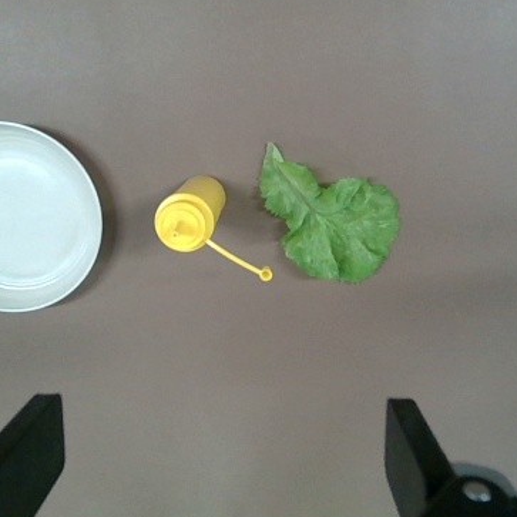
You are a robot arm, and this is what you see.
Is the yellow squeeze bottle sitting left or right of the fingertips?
left
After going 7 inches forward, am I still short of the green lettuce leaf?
Yes.
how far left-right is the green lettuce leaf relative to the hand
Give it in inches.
right by 3.7
